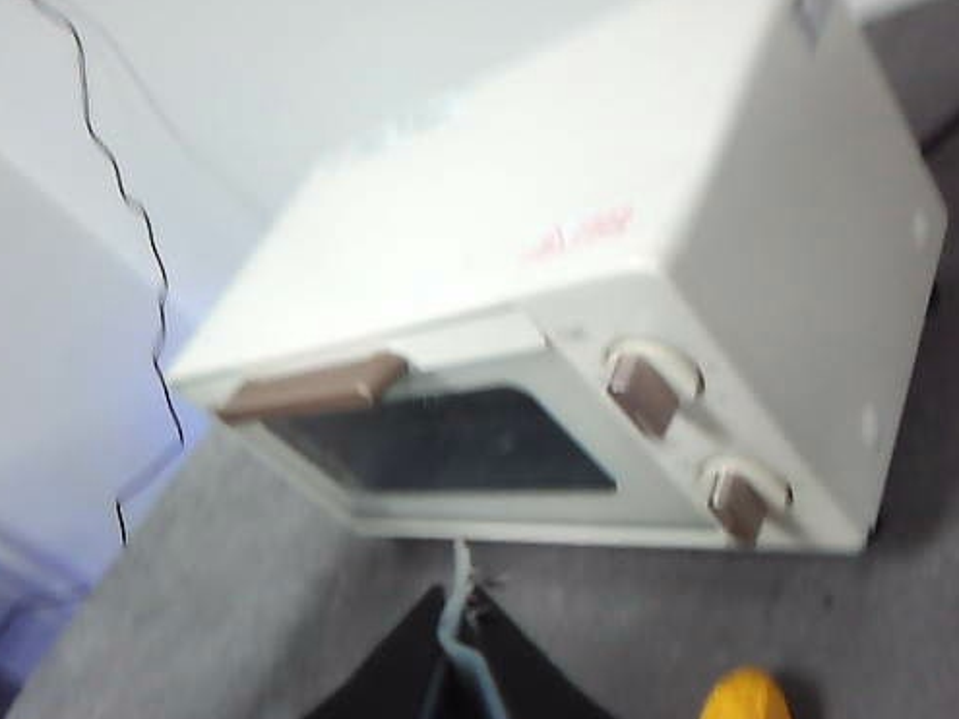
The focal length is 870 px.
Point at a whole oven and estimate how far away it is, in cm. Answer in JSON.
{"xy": [599, 345], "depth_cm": 31.8}
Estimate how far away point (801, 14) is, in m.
0.346
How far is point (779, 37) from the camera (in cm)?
33.2
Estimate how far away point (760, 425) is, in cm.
31.9
